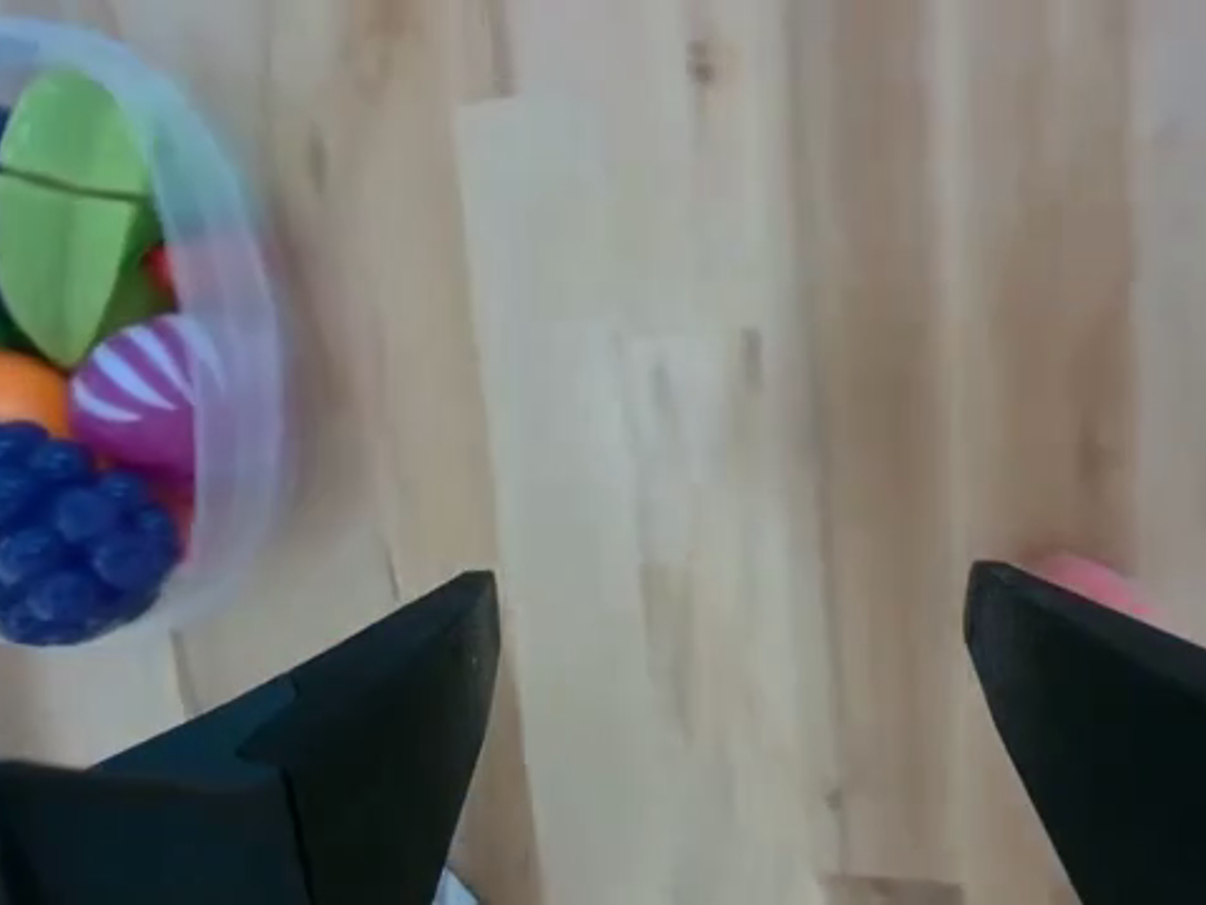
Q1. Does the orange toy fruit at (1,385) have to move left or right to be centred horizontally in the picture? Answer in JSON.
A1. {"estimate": "right"}

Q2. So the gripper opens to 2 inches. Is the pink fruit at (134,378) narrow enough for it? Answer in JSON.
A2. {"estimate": true}

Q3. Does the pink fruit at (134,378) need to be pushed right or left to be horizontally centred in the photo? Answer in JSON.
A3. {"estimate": "right"}

